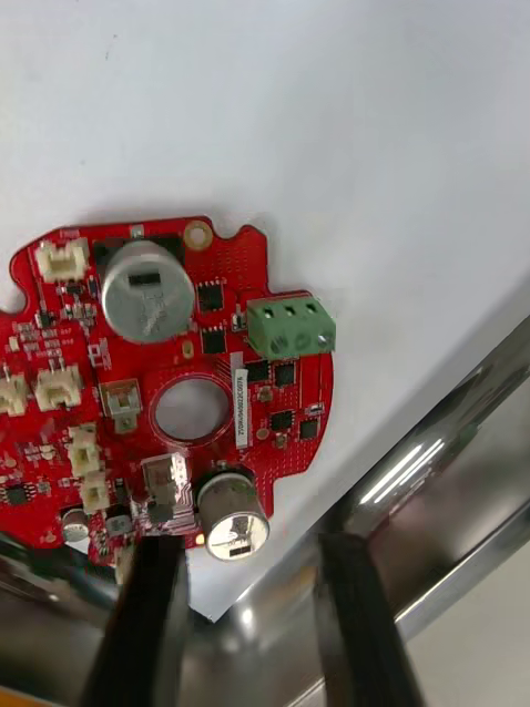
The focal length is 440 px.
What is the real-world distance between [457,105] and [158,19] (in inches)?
2.57

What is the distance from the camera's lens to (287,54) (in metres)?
0.086

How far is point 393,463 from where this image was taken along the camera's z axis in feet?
0.421

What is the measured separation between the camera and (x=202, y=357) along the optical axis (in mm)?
102

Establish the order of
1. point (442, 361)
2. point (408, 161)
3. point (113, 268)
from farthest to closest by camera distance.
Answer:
point (442, 361), point (408, 161), point (113, 268)

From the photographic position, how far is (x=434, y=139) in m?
0.097

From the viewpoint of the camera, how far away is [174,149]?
0.294ft

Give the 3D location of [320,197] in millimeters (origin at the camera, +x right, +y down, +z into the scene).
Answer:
(13, -35, 98)

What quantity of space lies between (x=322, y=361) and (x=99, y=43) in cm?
8.3

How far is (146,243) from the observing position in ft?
0.281

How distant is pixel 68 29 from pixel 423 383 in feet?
0.376

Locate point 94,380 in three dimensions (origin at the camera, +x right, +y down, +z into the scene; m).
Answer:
(-0.038, 0.006, 0.095)

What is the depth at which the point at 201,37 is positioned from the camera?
8.3 centimetres

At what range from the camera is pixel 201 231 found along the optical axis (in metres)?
0.091

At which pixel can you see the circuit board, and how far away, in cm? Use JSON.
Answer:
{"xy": [175, 387], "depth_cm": 10.4}

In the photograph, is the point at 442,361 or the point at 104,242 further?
the point at 442,361

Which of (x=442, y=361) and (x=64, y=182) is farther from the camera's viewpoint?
(x=442, y=361)
